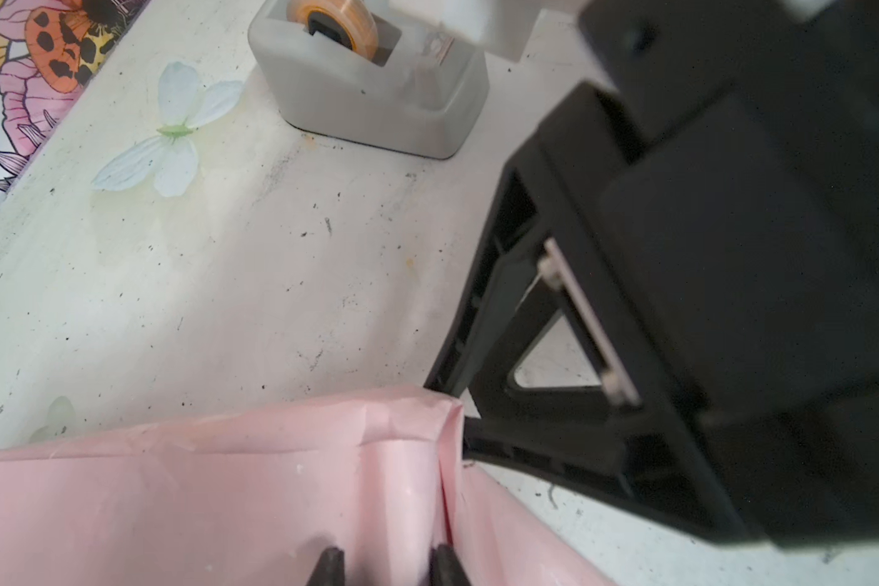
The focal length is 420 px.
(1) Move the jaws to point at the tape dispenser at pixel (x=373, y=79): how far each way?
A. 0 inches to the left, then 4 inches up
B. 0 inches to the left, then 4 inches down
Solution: A. 0 inches to the left, then 4 inches up
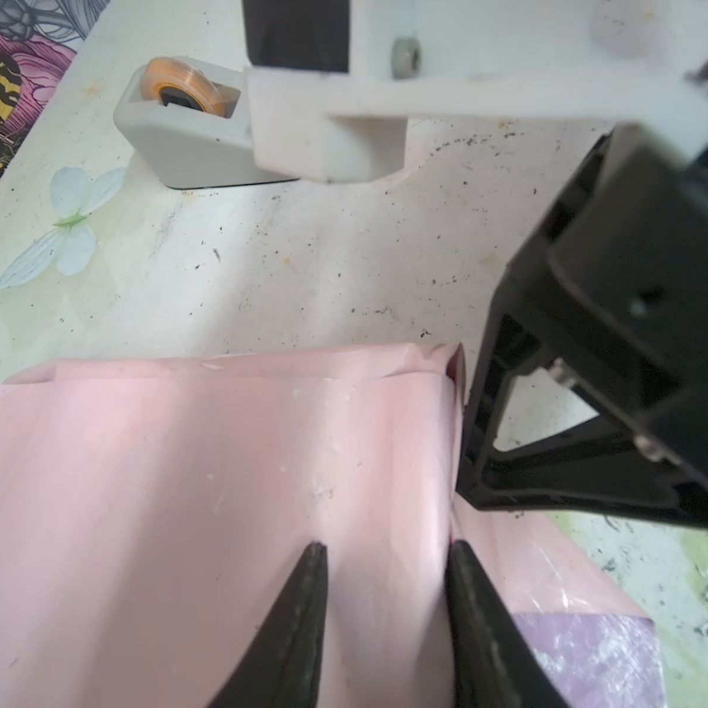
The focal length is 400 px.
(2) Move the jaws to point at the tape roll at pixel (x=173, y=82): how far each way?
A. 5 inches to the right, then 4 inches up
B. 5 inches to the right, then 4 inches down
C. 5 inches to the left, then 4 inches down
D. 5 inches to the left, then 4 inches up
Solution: D. 5 inches to the left, then 4 inches up
